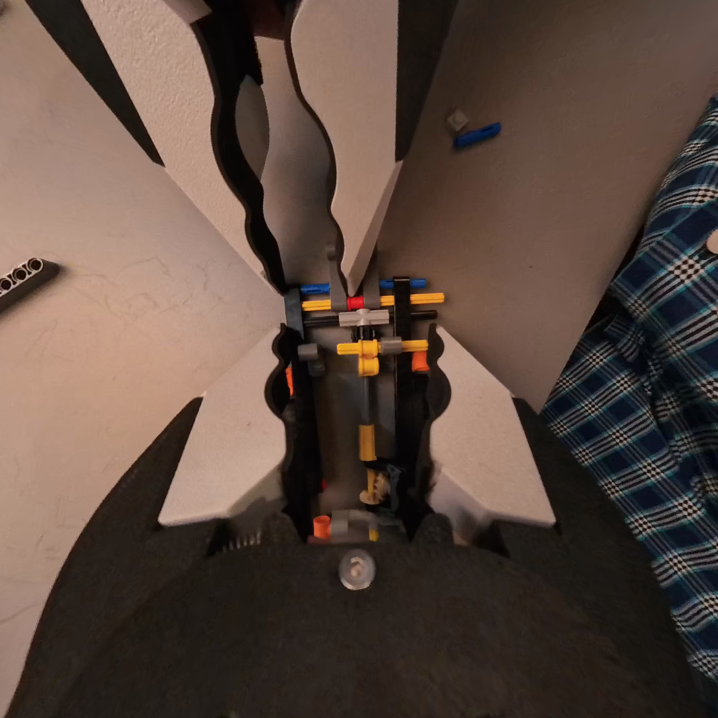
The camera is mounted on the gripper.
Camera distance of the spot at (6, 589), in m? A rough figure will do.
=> Roughly 0.15 m
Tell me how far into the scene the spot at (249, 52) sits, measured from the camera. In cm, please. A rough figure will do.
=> Roughly 10 cm
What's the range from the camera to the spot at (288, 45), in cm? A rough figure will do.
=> Roughly 7 cm
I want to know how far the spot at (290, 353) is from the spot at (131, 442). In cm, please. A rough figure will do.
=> Roughly 9 cm
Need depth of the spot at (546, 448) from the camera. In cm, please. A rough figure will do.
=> Roughly 7 cm
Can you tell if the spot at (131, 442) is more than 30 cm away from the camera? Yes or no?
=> No
